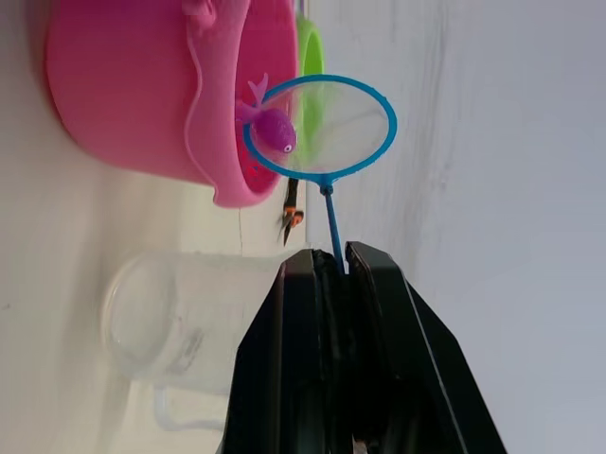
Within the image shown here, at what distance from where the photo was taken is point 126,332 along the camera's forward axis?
0.210 meters

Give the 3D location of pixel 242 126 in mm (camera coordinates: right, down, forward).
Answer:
(-26, -43, 162)

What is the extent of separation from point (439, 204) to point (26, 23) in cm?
68.5

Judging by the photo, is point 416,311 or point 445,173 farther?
point 445,173

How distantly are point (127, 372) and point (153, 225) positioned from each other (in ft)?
0.297

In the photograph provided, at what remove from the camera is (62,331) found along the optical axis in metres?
0.183

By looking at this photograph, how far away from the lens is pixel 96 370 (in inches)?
8.15

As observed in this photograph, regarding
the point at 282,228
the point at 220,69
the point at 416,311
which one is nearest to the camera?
the point at 416,311

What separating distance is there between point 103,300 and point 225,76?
0.150 meters

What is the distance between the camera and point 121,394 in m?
0.227

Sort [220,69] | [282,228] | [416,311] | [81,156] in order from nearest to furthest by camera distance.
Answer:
[416,311], [220,69], [81,156], [282,228]

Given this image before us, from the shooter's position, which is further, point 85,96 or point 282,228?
point 282,228

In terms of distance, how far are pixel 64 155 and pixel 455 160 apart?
0.649 meters

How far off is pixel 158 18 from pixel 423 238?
690 mm

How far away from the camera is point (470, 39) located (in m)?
0.601

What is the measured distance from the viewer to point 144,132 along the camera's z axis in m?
0.149

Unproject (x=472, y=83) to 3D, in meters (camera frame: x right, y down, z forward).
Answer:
(0.286, -0.241, 0.625)

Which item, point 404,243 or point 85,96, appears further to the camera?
point 404,243

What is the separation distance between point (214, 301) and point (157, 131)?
10.9cm

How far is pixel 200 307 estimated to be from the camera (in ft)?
0.726

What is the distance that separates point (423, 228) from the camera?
2.419ft

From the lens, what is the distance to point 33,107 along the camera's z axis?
0.479ft

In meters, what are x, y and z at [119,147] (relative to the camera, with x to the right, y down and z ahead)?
(-0.080, -0.035, 0.162)
